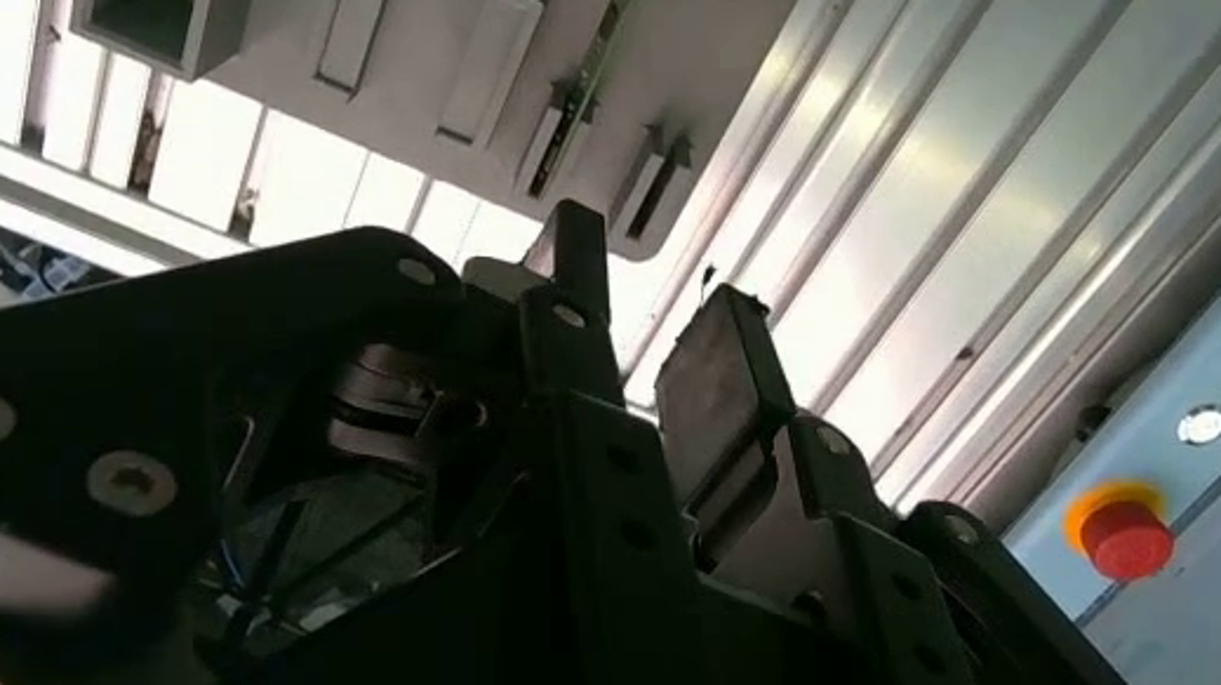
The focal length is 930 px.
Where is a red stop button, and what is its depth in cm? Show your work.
Position in the image: (1130, 544)
Edge pixels: (1088, 553), (1166, 527)
Size in the image = sqrt((1166 - 1088)^2 + (553 - 527)^2) = 82 px
Physical size: about 2.8 cm
Depth = focal length * physical size / size in the image = 930 * 2.8 / 82 = 31.8 cm
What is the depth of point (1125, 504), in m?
0.343
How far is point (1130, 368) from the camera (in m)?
0.366
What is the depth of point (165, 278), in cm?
8.9
